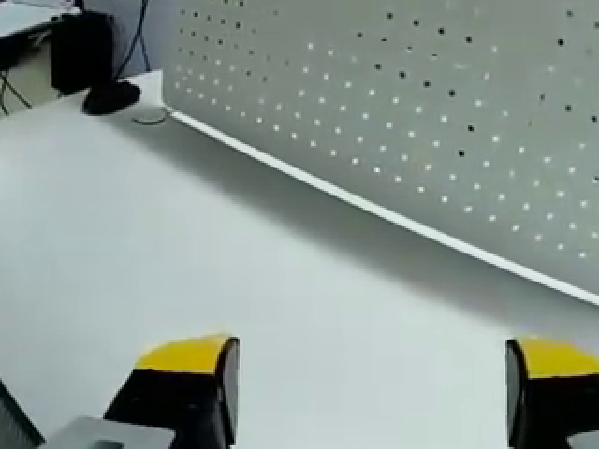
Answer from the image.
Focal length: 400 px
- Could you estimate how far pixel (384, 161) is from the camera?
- About 390 mm
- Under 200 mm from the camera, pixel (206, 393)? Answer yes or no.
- Yes
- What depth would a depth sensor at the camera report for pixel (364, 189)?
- About 419 mm
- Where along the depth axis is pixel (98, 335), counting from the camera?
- About 252 mm
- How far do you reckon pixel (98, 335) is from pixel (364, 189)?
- About 299 mm
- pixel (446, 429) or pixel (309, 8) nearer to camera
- Pixel (446, 429)
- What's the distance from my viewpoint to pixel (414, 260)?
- About 367 mm
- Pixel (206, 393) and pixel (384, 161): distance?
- About 339 mm
